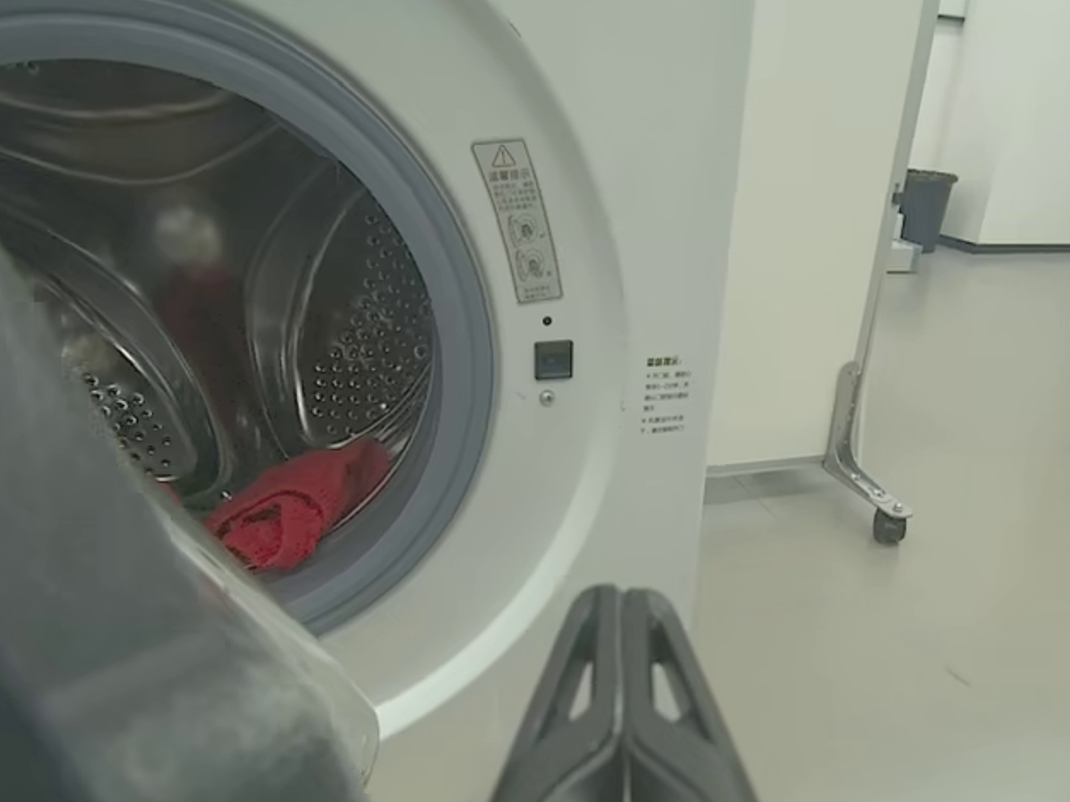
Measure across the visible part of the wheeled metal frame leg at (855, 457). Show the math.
Physical size: about 23.0 cm
Edge pixels: (834, 394), (885, 543)
Size in pixels = sqrt((885 - 834)^2 + (543 - 394)^2) = 157 px
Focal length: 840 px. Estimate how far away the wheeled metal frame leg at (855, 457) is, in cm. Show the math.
Depth = focal length * physical size / size in pixels = 840 * 23.0 / 157 = 123.1 cm
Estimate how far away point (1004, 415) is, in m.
1.642
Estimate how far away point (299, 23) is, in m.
0.325
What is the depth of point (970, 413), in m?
1.650
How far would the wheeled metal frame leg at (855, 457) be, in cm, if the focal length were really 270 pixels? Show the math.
Depth = focal length * physical size / size in pixels = 270 * 23.0 / 157 = 39.6 cm
